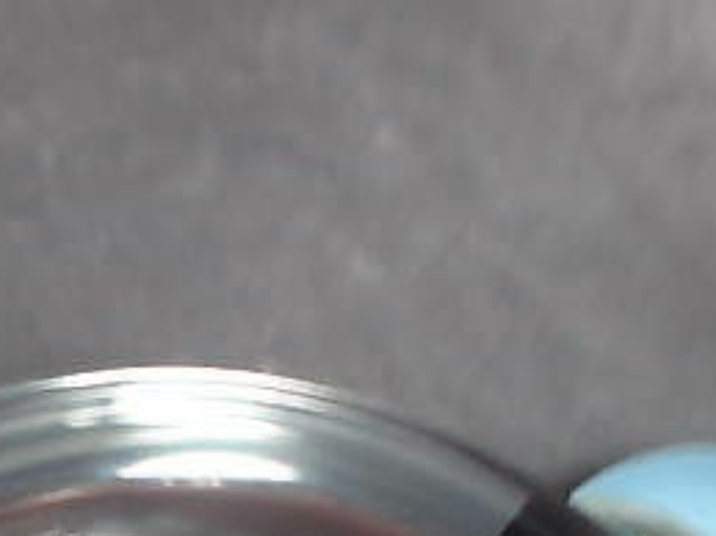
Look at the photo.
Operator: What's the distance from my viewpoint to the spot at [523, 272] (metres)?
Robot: The spot at [523, 272] sits 0.546 metres from the camera.
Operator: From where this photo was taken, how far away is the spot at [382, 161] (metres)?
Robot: Relative to the camera, the spot at [382, 161] sits at a depth of 0.576 metres.
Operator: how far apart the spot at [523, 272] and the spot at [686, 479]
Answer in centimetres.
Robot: Straight-line distance, the spot at [523, 272] to the spot at [686, 479]: 11.9 centimetres.
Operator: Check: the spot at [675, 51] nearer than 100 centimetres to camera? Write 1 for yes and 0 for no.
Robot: 1
